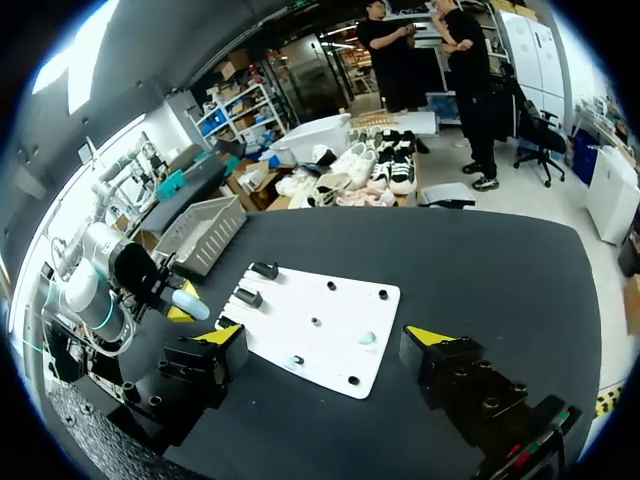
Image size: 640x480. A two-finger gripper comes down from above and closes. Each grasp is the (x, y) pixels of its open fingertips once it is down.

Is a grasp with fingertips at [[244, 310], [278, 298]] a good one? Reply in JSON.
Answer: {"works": false, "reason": "slips"}

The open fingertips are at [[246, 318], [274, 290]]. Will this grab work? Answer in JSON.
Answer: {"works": true}

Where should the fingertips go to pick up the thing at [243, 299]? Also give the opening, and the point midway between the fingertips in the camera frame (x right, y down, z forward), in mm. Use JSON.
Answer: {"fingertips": [[244, 315], [260, 287]], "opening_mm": 58, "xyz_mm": [-126, 88, 347]}

